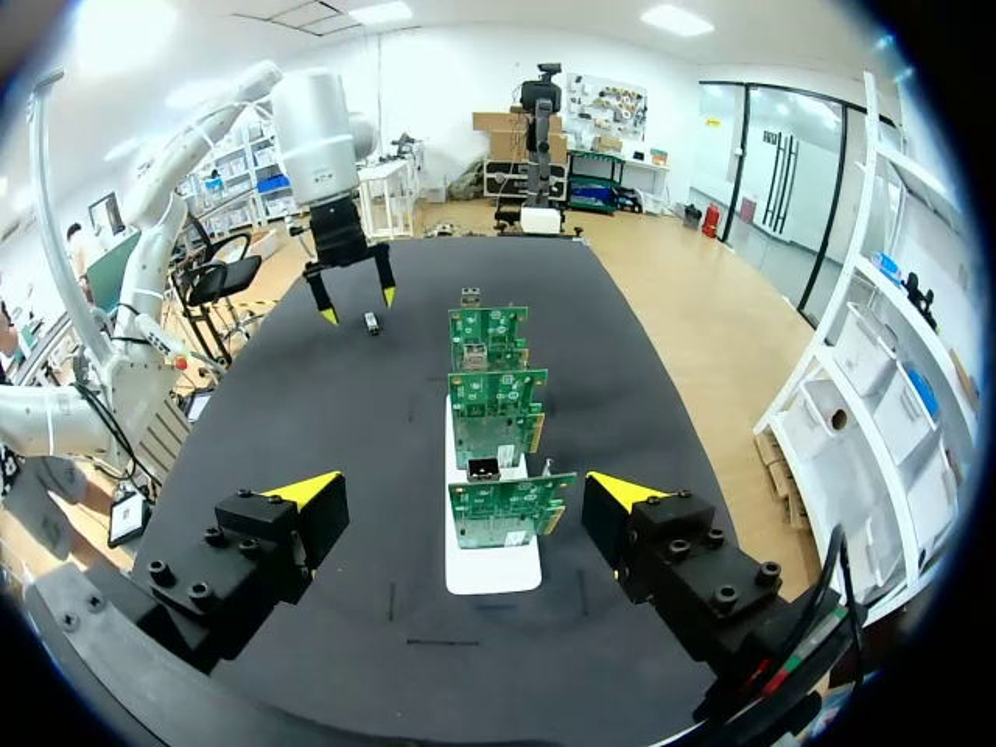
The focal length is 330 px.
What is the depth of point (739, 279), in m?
2.344
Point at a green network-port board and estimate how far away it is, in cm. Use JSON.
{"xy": [486, 343], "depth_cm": 28.2}
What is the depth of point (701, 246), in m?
2.859
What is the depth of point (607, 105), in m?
2.933
